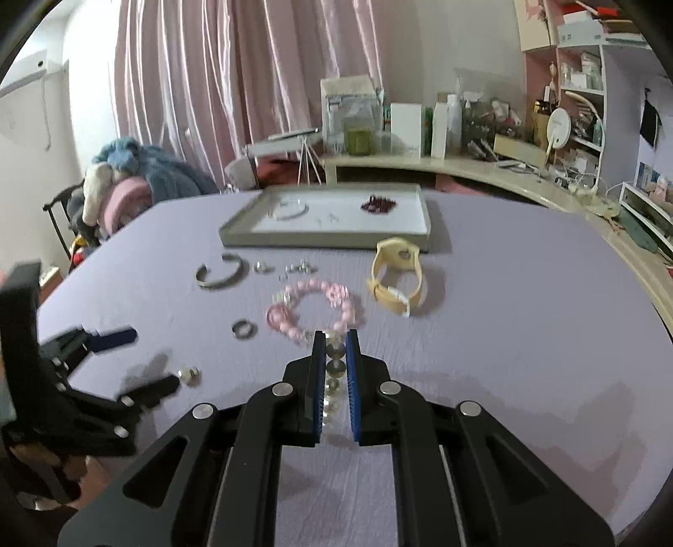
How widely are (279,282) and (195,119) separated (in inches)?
49.23

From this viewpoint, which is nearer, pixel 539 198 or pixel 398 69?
pixel 539 198

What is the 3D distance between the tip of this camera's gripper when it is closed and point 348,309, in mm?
106

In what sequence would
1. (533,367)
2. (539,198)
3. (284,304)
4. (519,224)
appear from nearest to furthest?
(533,367), (284,304), (519,224), (539,198)

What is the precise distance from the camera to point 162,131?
1.085 metres

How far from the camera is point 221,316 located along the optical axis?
250 mm

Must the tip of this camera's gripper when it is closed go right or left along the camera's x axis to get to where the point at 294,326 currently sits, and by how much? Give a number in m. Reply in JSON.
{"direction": "left", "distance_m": 0.039}

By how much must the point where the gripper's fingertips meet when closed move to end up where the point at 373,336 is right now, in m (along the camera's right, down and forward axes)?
(0.031, 0.018, 0.087)

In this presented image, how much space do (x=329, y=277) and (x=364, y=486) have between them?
0.211 m

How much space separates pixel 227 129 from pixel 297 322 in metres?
1.213

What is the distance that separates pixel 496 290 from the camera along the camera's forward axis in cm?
24.2

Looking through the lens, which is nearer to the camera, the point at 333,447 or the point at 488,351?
the point at 333,447

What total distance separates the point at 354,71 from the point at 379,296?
1123mm

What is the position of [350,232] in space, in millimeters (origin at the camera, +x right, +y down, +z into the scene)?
(17, -49, 307)

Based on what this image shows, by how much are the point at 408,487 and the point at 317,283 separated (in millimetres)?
235

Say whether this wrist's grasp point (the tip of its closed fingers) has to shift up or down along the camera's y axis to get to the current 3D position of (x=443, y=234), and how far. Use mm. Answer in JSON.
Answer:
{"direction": "up", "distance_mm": 91}

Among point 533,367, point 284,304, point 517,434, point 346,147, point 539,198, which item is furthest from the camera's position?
point 346,147

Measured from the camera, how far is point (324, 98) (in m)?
0.795

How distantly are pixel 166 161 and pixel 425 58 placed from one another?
4.286 ft

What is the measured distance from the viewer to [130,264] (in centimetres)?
36.6

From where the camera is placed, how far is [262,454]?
0.153 ft

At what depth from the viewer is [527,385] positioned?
15.2 cm

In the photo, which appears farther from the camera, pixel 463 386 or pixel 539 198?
pixel 539 198

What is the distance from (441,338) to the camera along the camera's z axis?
0.205 metres

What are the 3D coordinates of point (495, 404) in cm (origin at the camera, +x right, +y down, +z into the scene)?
(11.8, 9.7, 14.7)

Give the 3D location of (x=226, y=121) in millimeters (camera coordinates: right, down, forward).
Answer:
(-532, -738, 1024)

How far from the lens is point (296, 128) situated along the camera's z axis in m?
1.019
